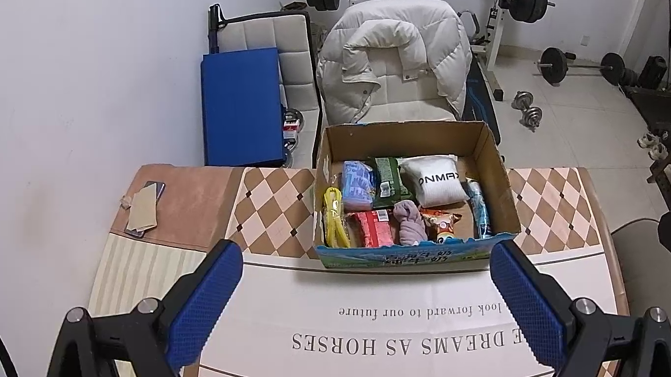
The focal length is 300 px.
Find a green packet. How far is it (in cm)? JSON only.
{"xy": [387, 176], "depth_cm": 55.8}
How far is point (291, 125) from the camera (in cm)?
108.1
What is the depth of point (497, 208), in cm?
50.5
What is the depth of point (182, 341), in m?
0.061
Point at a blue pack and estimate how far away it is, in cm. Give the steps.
Location: (356, 185)
Edges: (341, 186), (376, 186)
Span in pixels = 376 - 341 = 35 px
Physical span ~ 6.7 cm
Depth = focal length * physical span / span in pixels = 300 * 6.7 / 35 = 57.4 cm
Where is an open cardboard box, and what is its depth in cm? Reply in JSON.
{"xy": [489, 157], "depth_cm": 54.3}
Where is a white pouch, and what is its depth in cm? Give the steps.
Location: (436, 185)
Edges: (406, 184), (459, 178)
Span in pixels = sqrt((459 - 406)**2 + (184 - 178)**2) = 53 px
Physical span ~ 10.0 cm
Depth = focal length * physical span / span in pixels = 300 * 10.0 / 53 = 56.6 cm
